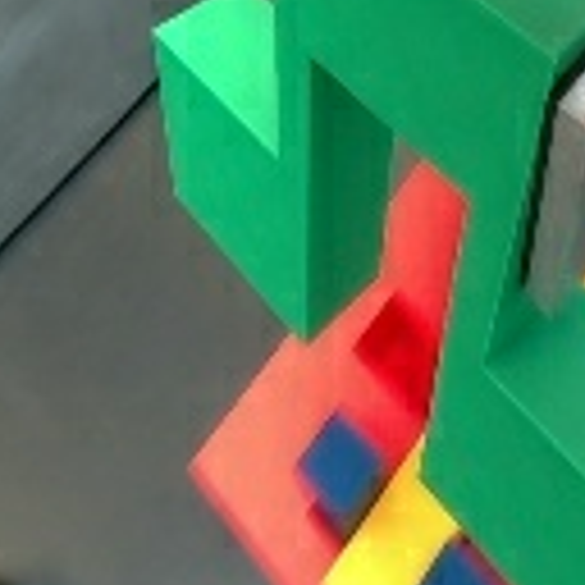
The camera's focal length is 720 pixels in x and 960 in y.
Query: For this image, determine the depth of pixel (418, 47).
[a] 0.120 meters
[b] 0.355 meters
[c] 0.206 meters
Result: a
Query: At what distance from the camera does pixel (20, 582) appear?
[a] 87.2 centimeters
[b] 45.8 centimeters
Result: b
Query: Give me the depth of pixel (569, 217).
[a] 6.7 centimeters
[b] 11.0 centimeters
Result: b
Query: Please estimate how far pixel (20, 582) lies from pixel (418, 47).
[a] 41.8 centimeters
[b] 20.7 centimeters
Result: a
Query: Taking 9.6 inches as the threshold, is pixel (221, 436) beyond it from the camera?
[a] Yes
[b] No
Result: a
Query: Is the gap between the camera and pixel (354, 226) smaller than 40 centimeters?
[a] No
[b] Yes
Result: b
